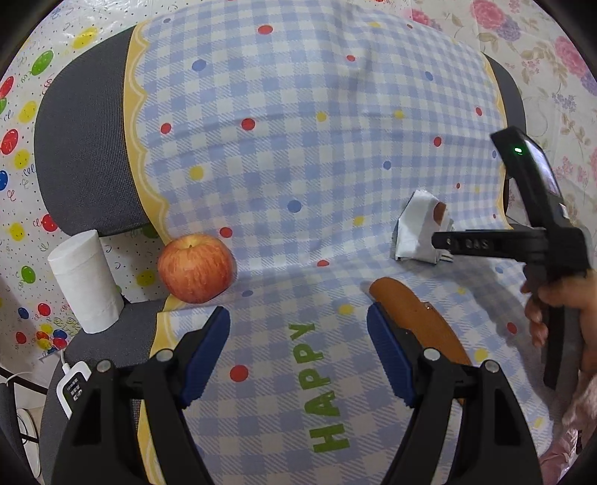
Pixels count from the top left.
Check: the blue-and-white checked tablecloth at column 299, row 157 nearer than 17 centimeters to camera? Write 1 for yes and 0 for no.
Answer: 0
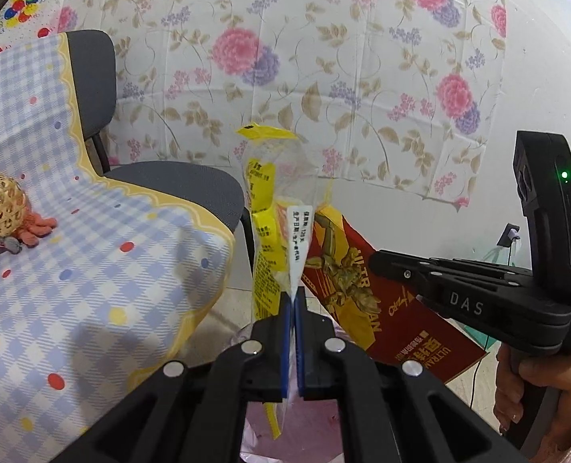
Check: the checked cloth at column 91, row 257 nearer than 29 centimeters to camera? Write 1 for yes and 0 for no.
Answer: 1
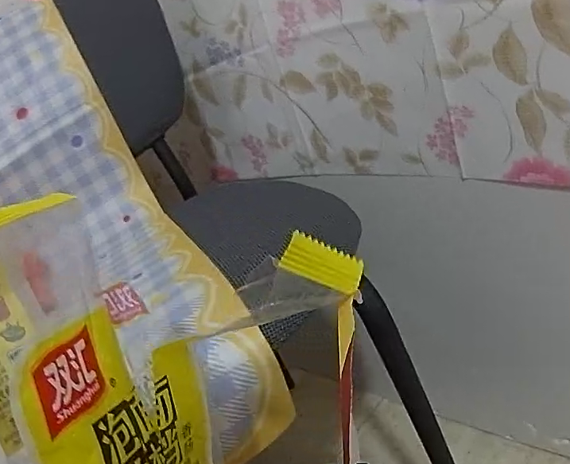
Check: pixel column 447, row 141 nearer than 27 centimeters to camera? Write 1 for yes and 0 for no.
Answer: 0
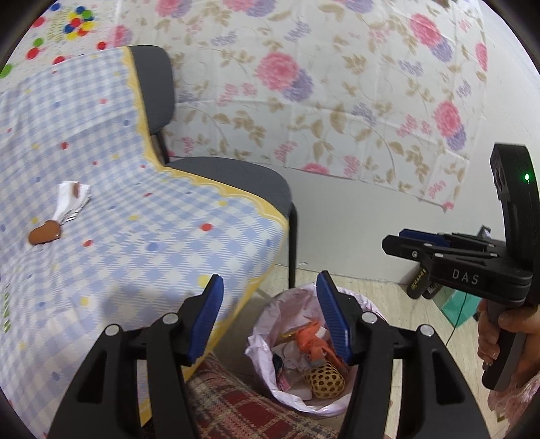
Check: the checked cloth at column 134, row 202 nearer than 20 centimeters to camera? Write 1 for yes and 0 for no.
Answer: 0
